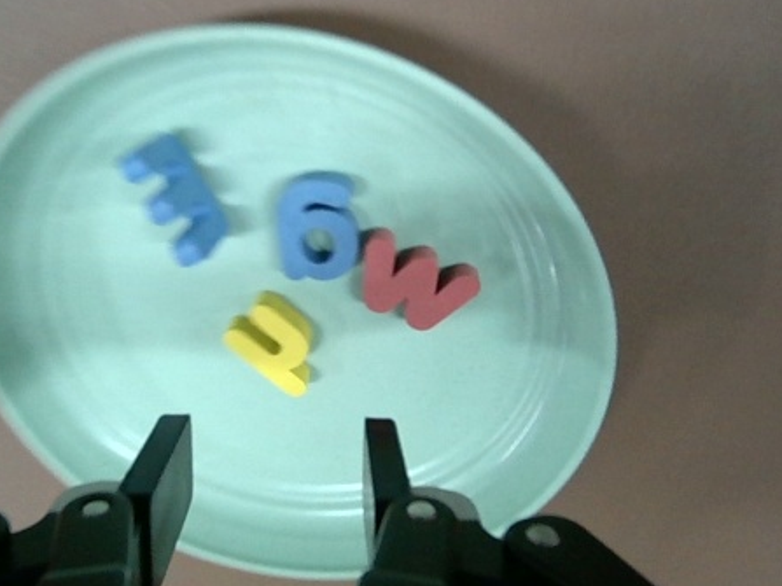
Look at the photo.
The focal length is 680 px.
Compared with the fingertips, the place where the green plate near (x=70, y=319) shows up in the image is higher.
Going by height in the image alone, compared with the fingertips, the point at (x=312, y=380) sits higher.
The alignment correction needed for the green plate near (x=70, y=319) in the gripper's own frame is 0.076 meters left and 0.021 meters up.
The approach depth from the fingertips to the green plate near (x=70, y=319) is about 0.074 meters.
